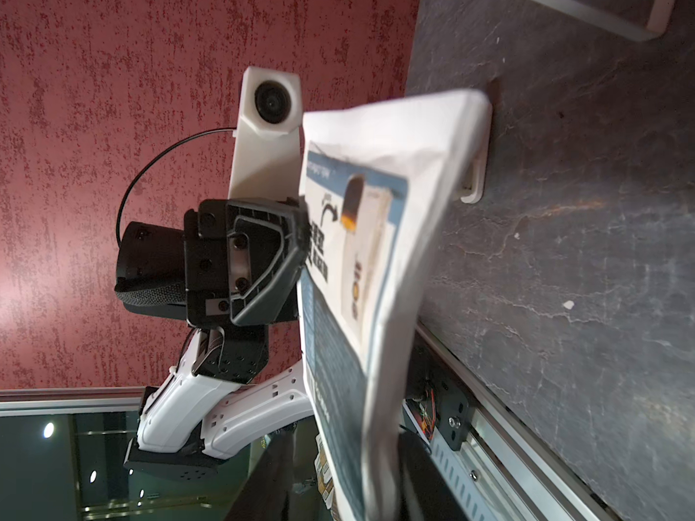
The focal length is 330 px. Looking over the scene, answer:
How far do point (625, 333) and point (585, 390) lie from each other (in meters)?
0.053

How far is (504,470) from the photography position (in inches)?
12.69

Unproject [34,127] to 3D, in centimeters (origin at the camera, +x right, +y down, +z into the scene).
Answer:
(-50.8, -20.1, 51.8)

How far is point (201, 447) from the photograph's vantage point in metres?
0.421

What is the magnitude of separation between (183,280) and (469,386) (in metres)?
0.317

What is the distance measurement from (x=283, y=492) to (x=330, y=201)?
7.6 centimetres

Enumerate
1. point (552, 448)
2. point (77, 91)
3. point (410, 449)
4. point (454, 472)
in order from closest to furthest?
1. point (410, 449)
2. point (552, 448)
3. point (454, 472)
4. point (77, 91)

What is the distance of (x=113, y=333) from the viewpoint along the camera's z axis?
0.638 meters

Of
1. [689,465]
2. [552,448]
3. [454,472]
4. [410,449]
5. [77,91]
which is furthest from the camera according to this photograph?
[77,91]

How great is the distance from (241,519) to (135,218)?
65.8 centimetres

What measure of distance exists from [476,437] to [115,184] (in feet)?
2.180

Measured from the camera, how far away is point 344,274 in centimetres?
8.9

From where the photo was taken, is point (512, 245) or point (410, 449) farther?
point (512, 245)

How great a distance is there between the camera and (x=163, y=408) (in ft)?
1.182

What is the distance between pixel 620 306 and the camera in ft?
0.773

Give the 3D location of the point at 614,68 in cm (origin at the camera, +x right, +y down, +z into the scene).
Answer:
(19.8, -13.3, 25.2)

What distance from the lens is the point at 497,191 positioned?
0.360 metres

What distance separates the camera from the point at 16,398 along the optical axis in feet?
1.990

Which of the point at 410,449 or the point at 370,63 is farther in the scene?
the point at 370,63

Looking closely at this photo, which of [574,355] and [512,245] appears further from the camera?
[512,245]

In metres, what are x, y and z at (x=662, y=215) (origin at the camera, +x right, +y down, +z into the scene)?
(0.200, -0.026, 0.215)

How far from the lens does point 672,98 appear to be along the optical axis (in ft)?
0.707

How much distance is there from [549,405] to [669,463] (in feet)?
0.272
